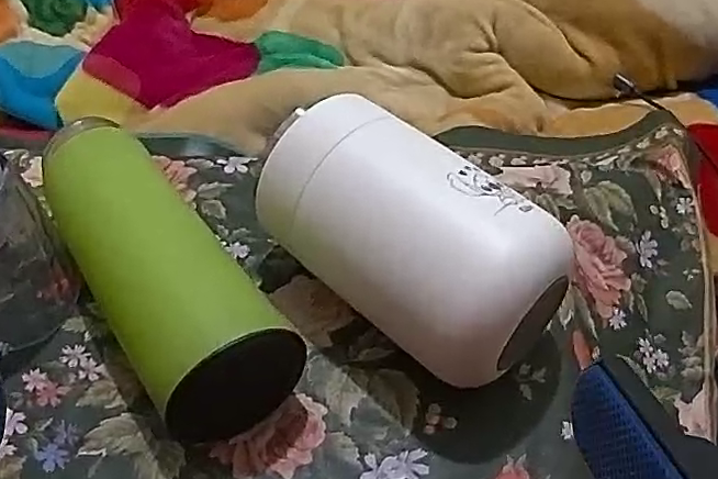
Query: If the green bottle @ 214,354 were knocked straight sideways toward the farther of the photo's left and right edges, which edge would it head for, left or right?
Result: right
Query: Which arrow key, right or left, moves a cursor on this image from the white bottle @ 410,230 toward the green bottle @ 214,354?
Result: left
